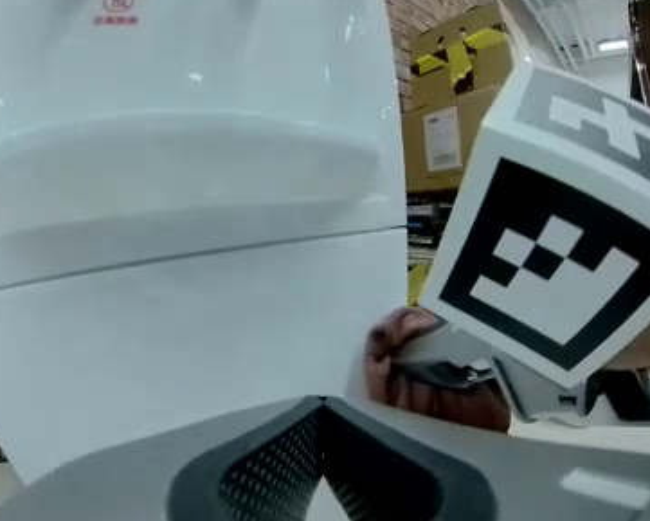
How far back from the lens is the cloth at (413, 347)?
16.3cm
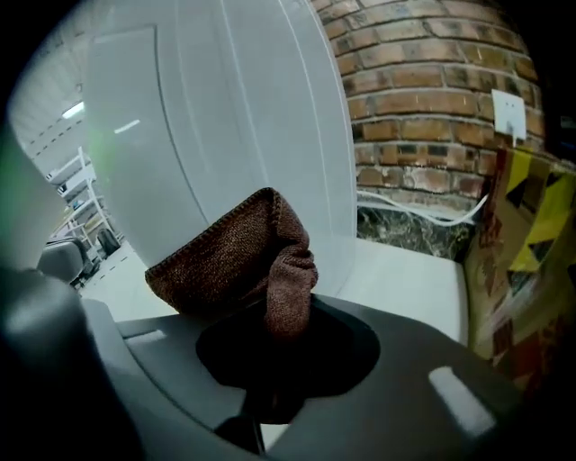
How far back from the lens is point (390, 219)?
32.2cm
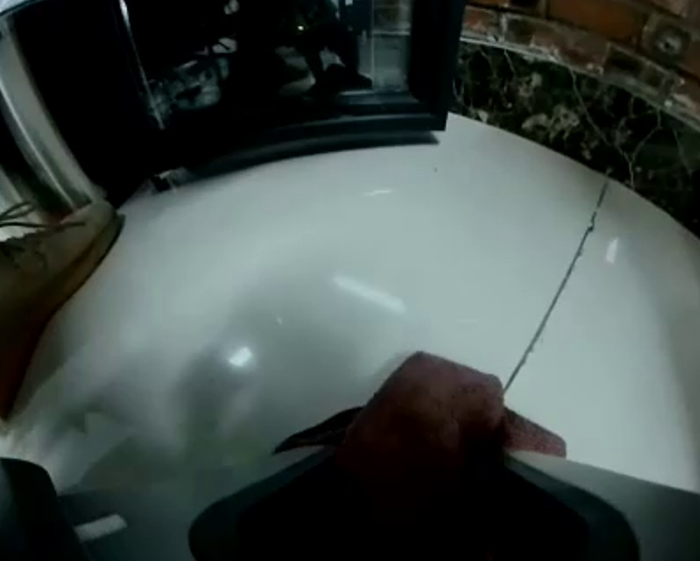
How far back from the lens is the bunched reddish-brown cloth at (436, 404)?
8.3cm
